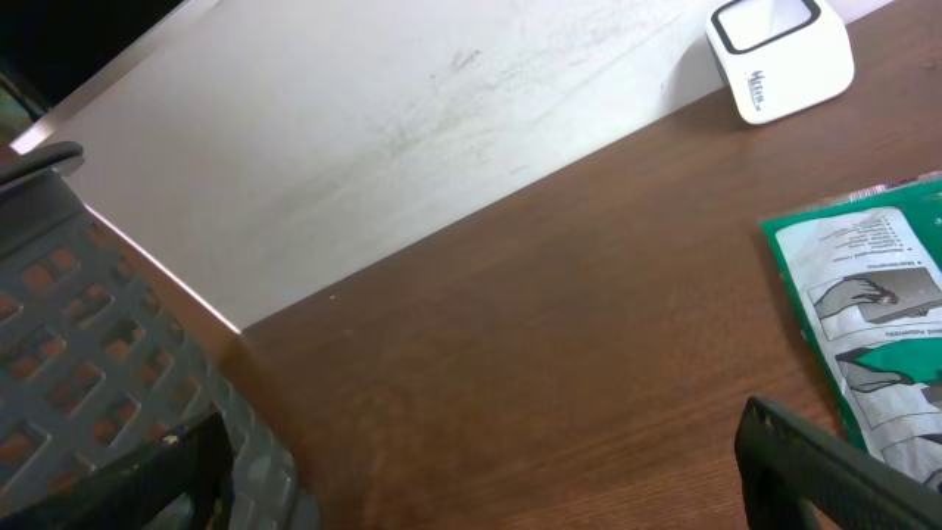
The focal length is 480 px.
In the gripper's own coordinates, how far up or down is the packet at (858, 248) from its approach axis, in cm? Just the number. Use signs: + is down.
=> 3.5
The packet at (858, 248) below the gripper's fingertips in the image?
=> no
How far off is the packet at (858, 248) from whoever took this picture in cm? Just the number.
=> 26.3
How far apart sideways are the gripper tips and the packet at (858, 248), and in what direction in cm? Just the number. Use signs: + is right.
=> 21.5
